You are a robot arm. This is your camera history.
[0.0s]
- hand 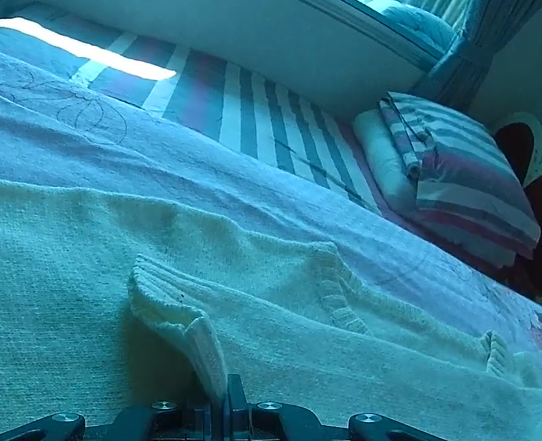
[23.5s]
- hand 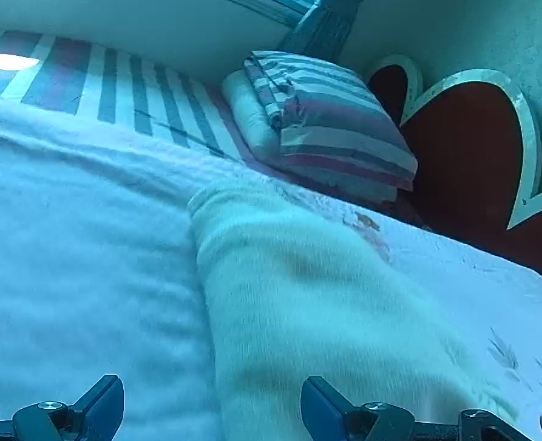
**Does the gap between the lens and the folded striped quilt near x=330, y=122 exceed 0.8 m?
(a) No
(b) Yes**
b

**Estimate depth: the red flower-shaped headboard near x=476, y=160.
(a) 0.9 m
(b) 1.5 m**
b

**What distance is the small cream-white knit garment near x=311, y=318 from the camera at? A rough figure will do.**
0.2 m

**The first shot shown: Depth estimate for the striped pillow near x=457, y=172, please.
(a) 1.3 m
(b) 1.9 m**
a

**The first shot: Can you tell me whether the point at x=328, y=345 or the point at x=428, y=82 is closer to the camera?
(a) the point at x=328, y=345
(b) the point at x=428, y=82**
a

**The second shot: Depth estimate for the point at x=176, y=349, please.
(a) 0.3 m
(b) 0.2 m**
b

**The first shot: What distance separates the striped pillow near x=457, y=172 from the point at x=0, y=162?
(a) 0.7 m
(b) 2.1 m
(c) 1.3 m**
c

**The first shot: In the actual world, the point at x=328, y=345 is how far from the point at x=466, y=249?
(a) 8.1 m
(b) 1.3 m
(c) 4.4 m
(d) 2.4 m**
b

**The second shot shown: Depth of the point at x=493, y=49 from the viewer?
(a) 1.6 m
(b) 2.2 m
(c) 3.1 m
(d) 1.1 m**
a

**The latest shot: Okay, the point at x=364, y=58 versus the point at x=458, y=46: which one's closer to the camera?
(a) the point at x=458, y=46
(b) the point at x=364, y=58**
a

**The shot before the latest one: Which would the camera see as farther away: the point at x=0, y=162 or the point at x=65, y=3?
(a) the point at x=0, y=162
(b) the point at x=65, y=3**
b

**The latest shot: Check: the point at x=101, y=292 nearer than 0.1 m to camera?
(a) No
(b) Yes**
a

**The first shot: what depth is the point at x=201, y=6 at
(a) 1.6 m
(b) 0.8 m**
a

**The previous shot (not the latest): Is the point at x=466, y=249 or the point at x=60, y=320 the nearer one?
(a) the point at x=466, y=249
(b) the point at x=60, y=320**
b

